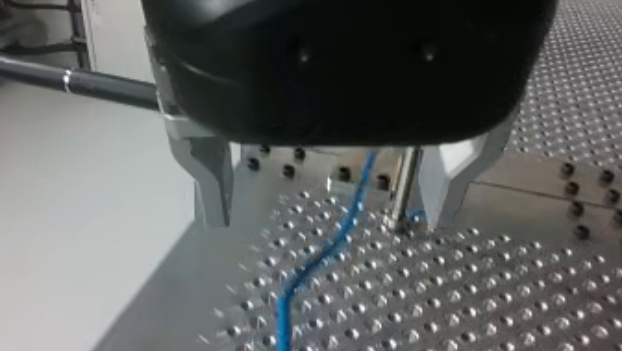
Tell me the distance from the camera to the spot at pixel (161,119). -> 1.89 meters
Report the point-to-point distance between the spot at pixel (313,191) and the spot at pixel (147,172). -> 1.29 meters
Depth estimate for the spot at pixel (313,191), please. -> 0.42 meters
What depth would a depth sensor at the camera report for the spot at pixel (147,172)? -> 1.62 meters
From the camera's point of view, which is nearer: the spot at pixel (34,233) or the spot at pixel (45,91)? -> the spot at pixel (34,233)
camera to the spot at pixel (584,211) distance pls -> 0.43 meters
In this picture, how far from the camera is the spot at pixel (395,222)? -> 0.39 meters
What's the distance between the spot at pixel (395,222) and the spot at pixel (34,233)? -> 1.23 meters
